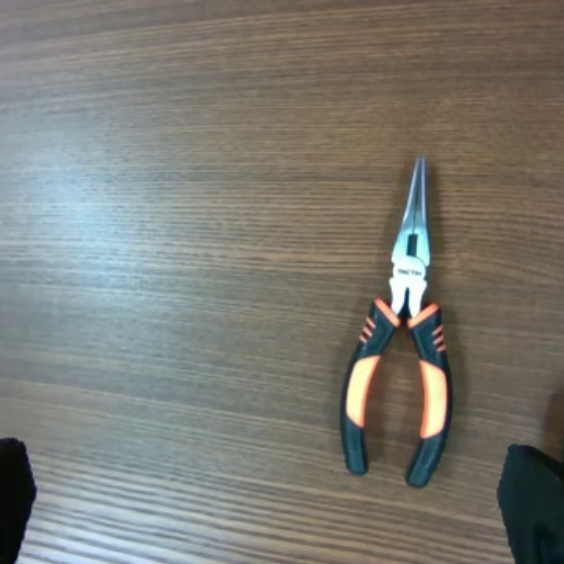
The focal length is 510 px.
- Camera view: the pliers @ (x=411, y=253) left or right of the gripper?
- right
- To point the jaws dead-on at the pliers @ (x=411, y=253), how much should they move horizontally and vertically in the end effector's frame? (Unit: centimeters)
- 7.3 centimetres right / 2.3 centimetres down
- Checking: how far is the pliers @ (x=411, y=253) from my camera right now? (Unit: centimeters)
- 25.7 centimetres
